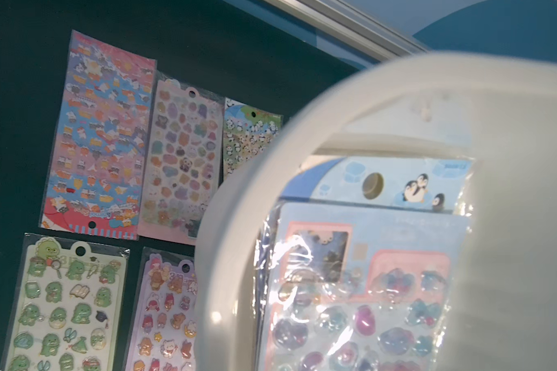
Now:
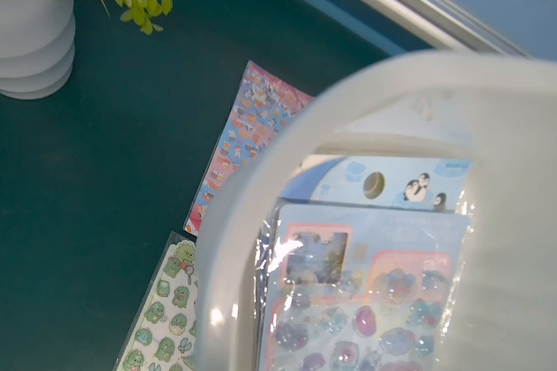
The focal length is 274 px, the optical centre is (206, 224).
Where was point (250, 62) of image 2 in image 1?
[74, 33]
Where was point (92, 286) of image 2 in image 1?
out of view
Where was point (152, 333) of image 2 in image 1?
[32, 335]
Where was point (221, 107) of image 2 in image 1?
[52, 88]
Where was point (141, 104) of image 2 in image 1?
out of view
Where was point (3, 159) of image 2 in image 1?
out of view
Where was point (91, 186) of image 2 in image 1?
out of view
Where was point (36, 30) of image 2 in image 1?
out of view
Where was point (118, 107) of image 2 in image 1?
out of view
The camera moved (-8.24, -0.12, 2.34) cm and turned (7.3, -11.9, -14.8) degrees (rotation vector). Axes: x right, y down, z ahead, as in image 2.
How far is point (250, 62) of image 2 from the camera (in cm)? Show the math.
Match in image 1: (74, 33)
Lens distortion: small, but non-square pixels can throw off triangulation
Estimated depth: about 33.3 cm
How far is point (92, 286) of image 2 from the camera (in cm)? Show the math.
Match in image 1: out of view, so can't triangulate
Estimated depth: about 25.0 cm
